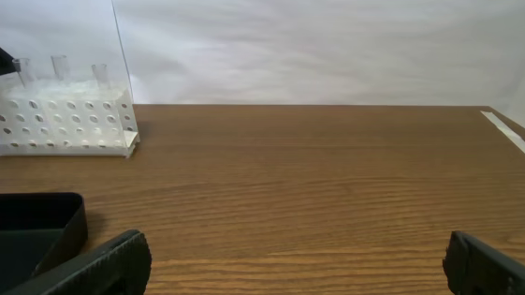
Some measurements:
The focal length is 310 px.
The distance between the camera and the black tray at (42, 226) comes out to 308 mm.
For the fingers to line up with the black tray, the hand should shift 269 mm left.
